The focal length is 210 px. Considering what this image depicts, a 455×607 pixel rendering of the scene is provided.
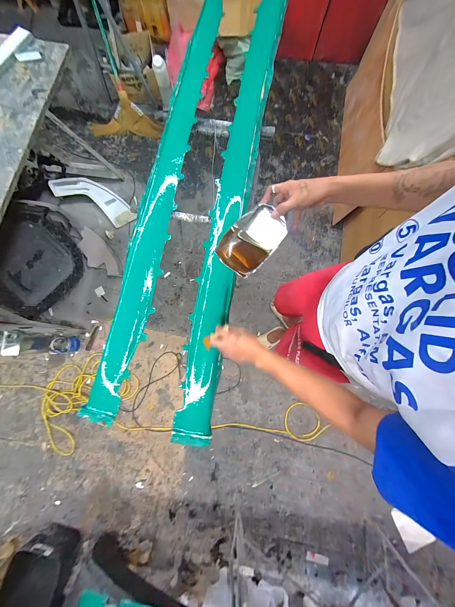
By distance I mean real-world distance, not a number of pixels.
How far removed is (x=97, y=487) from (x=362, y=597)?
5.483 feet

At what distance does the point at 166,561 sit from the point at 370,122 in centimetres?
310.6

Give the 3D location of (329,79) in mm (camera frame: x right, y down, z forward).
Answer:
(859, -1894, 1766)

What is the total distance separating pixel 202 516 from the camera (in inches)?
50.20

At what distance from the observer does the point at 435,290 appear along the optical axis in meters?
0.24

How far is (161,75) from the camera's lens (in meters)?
1.48

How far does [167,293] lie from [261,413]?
103.8 centimetres

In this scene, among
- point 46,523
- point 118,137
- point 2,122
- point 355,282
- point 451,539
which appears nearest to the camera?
point 451,539

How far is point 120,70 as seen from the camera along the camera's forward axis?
1.56m

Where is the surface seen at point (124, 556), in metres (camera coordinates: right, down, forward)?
(-0.564, 1.384, 1.142)

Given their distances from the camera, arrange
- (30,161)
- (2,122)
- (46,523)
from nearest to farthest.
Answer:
(2,122), (46,523), (30,161)

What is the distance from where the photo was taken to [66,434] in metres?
1.32

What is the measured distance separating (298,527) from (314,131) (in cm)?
282.8

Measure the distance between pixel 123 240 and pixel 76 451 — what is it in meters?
1.43

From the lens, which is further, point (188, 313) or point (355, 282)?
point (188, 313)

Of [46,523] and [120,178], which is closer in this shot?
[46,523]

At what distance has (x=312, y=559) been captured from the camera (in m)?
1.25

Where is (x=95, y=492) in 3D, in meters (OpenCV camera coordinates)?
(-0.794, 1.138, 1.256)

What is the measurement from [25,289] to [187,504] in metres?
1.73

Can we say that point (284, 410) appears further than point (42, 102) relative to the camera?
Yes

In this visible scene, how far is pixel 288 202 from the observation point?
441 mm

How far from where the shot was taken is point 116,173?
1.65 metres

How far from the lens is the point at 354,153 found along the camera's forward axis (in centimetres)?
153.0
